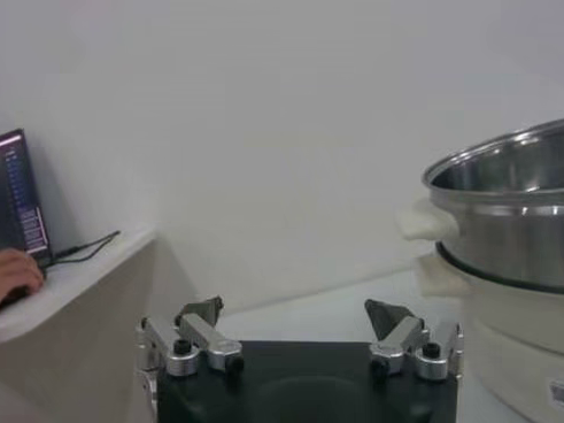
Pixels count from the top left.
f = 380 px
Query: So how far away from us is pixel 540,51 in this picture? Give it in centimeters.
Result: Roughly 58.0cm.
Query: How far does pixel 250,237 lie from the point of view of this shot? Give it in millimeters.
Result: That's 684mm.
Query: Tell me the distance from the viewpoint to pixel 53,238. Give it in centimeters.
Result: It's about 73.5cm away.
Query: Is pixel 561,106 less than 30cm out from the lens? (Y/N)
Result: N
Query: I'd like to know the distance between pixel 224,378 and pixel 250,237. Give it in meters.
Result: roughly 0.539m
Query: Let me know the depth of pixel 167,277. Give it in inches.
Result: Roughly 28.4in.
